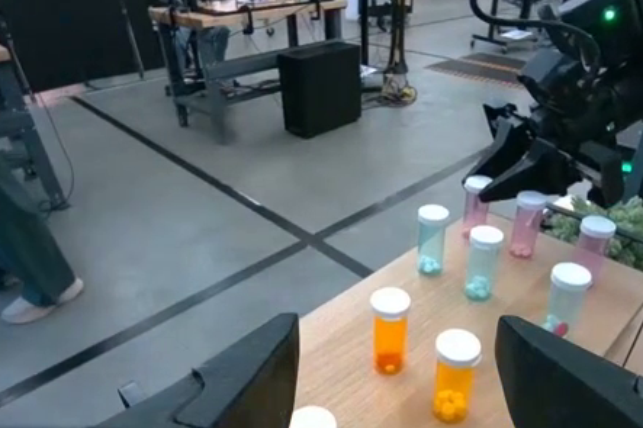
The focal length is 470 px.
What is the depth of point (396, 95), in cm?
398.2
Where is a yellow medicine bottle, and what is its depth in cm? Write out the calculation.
Position in the image: (456, 341)
Endpoints: (437, 375), (473, 377)
Size in pixels = √((473 - 437)² + (377 - 375)²) = 36 px
Actual size ≈ 2.1 cm
Depth = focal length × actual size / size in pixels = 470 × 2.1 / 36 = 27.4 cm
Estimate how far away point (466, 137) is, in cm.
334.9
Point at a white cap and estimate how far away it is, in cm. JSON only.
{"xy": [314, 427], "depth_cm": 22.8}
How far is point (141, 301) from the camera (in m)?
1.94
